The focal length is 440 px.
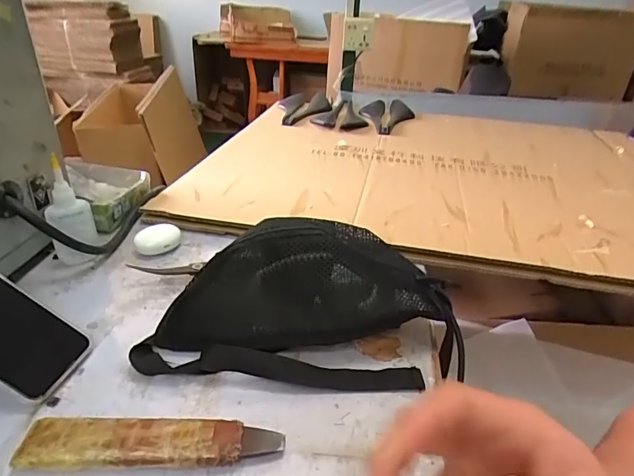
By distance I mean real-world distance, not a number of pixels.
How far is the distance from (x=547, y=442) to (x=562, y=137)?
3.078ft

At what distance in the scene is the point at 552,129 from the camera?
969 mm

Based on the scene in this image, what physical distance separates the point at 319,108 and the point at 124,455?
902 millimetres

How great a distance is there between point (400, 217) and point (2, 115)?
48.4cm

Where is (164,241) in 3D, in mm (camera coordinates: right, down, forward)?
(-195, 4, 566)

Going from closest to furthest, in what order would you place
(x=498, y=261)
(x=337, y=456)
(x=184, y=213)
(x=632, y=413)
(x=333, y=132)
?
(x=337, y=456)
(x=632, y=413)
(x=498, y=261)
(x=184, y=213)
(x=333, y=132)

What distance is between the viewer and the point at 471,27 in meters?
2.02

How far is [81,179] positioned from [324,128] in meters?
0.50

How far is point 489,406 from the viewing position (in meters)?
0.21

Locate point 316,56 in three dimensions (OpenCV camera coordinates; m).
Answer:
(-0.006, -1.135, 2.765)

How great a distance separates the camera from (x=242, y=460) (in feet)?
1.07

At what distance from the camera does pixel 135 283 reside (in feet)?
1.68

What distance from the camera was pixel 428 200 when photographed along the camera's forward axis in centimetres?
68.7

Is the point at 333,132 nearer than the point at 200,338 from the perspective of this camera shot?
No

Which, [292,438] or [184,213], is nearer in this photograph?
[292,438]

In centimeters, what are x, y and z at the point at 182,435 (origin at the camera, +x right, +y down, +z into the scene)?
(-10.0, 14.7, 33.0)

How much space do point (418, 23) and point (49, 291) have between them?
5.648 ft

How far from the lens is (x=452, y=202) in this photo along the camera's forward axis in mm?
720

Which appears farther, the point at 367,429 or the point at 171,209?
the point at 171,209

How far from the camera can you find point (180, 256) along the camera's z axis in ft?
1.84

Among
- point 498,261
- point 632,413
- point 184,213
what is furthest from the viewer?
point 184,213

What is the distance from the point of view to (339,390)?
388 millimetres

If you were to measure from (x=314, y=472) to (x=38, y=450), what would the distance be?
0.20 meters
